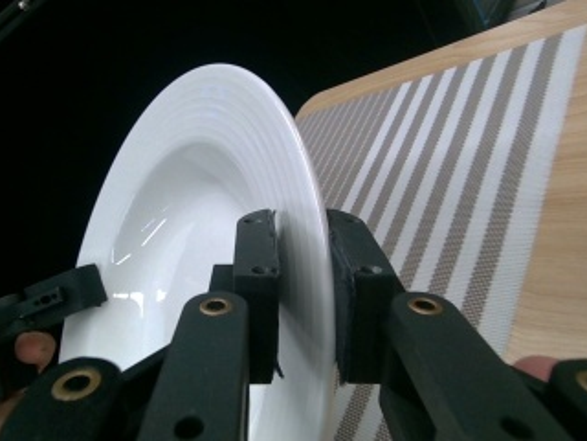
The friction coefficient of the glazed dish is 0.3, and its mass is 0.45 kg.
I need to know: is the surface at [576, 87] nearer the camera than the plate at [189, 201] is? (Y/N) N
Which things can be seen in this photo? A white plate, black gripper jaws, a striped mat, a wooden table and parts of someone's fingers are in view.
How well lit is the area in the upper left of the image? Very dark, almost black.
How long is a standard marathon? A standard marathon is about 42.2 kilometres long.
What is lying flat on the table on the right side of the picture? It is a striped woven placemat.
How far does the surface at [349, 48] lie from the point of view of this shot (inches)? 49.6
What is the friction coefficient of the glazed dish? The friction coefficient of the glazed dish is 0.3.
